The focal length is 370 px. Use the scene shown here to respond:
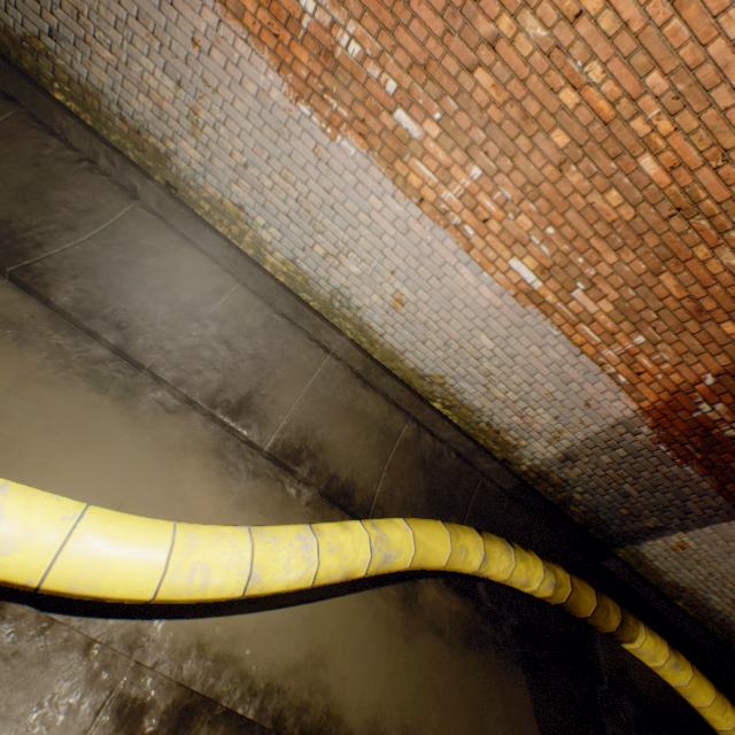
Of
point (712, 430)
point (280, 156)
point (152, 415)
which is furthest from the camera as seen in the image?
point (712, 430)

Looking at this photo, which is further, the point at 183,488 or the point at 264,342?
the point at 264,342

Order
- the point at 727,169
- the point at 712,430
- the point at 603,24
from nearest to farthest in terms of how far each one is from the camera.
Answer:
1. the point at 603,24
2. the point at 727,169
3. the point at 712,430

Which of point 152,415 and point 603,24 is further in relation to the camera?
point 152,415

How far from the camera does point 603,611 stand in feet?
14.0

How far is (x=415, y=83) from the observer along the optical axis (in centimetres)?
279

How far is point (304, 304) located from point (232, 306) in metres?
0.76

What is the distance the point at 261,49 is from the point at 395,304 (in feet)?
7.89

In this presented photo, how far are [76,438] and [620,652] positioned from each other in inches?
267

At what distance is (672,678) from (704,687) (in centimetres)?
46

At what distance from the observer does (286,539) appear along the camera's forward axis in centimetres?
243

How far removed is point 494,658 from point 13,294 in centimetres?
557

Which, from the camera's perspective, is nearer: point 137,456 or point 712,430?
point 137,456

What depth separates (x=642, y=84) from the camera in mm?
2295

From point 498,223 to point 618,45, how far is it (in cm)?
126

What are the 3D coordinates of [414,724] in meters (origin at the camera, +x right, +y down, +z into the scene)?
(0.37, 2.86, 2.95)

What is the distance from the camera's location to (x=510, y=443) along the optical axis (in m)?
4.60

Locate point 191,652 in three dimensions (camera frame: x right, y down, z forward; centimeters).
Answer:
(-114, 184, 237)

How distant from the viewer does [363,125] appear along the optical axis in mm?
3055

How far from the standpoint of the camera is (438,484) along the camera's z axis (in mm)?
4441

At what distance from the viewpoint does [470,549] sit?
136 inches

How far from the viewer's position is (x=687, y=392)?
143 inches

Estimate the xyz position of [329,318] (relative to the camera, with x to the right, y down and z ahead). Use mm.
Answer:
(-441, -559, 4211)
